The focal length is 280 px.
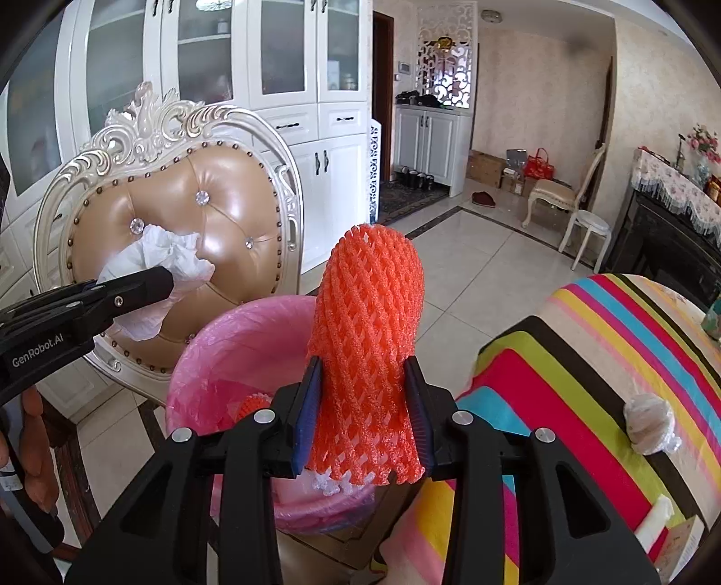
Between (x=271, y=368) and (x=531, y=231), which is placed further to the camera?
(x=531, y=231)

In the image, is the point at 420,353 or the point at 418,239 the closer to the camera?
the point at 420,353

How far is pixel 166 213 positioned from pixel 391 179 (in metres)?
3.181

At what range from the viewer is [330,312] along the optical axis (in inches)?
4.88

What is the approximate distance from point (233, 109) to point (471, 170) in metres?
3.742

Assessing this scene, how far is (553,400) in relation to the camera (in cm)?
25.0

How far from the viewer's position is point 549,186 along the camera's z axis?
2135mm

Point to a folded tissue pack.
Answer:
[658,518]

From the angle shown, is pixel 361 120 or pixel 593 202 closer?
pixel 361 120

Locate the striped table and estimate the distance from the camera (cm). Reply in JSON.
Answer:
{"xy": [586, 360], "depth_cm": 28.8}

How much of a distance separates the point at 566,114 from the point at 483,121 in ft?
4.141

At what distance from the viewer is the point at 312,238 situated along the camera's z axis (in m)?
1.614

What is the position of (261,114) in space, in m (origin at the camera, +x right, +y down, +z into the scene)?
(-0.451, -0.811, 0.977)

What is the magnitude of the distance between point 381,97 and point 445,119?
754 mm

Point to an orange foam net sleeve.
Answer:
(367, 324)

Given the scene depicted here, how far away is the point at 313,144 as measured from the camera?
127.5 centimetres

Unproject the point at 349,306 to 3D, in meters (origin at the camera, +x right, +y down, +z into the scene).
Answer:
(-0.006, 0.004, 0.120)

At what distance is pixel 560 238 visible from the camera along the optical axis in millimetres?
2222

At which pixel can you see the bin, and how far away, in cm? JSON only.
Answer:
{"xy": [216, 351], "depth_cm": 28.6}

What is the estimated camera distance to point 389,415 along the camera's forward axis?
100mm

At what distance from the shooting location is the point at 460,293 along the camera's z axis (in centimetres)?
157.9
